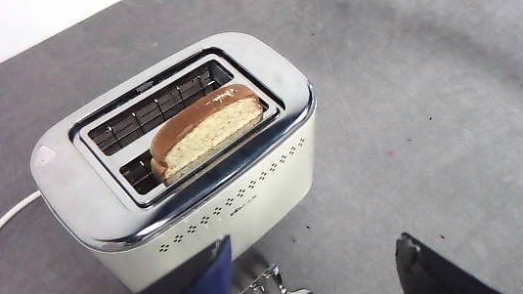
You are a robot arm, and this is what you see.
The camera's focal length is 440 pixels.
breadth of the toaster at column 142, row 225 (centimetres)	24.6
